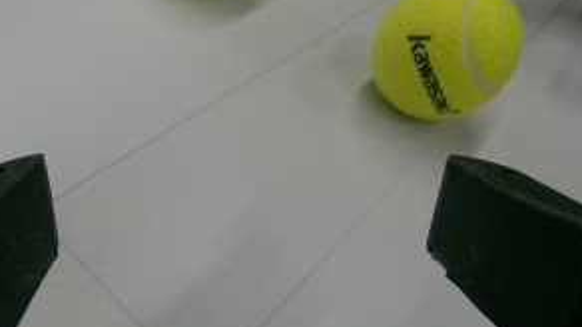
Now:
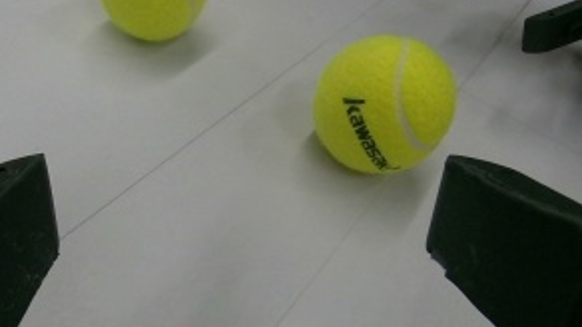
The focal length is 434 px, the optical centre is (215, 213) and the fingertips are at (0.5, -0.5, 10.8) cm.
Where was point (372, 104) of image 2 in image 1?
[439, 39]
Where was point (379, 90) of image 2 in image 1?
[447, 26]
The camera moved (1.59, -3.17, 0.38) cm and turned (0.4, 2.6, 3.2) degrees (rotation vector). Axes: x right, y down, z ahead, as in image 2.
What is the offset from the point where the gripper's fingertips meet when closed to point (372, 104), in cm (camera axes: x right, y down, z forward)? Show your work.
Match in image 1: (439, 39)
Lens distortion: small
Without the rotation = (439, 39) rotated by (-0.4, -2.6, -3.2) degrees = (404, 35)
Disparity in y = 35 - 104 = -69 px
Pixels from centre = 35 - 213 = -178 px
Depth = (focal length * move down - pixels from centre * move ahead) / disparity = (434 * (-3.17) - (-178) * 0.38) / (-69) = (-1375.78 - (-67.64)) / (-69) = -1308.14 / (-69) = 19.0 cm
Right of the camera = (x - centre x) * depth / focal length = (372 - 215) * 19.0 / 434 = 6.9 cm
Down from the camera = (y - centre y) * depth / focal length = (104 - 213) * 19.0 / 434 = -4.8 cm
From the fingertips = (right, down, depth) - fingertips = (6.9, -4.8, 19.0) - (0.5, -0.5, 10.8) = (6.4, -4.3, 8.2) cm
Between the fingers? no
